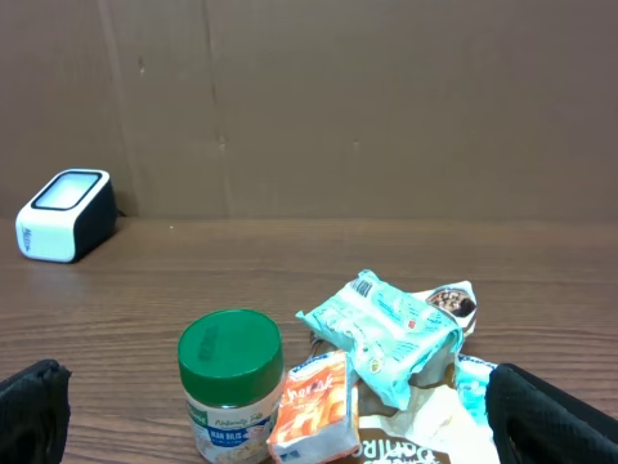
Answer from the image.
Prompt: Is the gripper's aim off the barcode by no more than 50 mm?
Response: no

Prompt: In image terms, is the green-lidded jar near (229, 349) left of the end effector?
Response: yes

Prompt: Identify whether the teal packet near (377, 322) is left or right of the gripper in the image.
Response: right

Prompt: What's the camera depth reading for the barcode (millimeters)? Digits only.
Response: 341

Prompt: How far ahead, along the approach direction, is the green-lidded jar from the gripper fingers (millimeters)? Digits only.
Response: 128

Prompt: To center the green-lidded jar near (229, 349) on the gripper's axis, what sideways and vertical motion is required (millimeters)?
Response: 36 to the left, 100 down

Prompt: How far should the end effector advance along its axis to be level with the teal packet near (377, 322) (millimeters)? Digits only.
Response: 176

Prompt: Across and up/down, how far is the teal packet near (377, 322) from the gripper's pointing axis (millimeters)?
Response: 64 to the right, 115 down

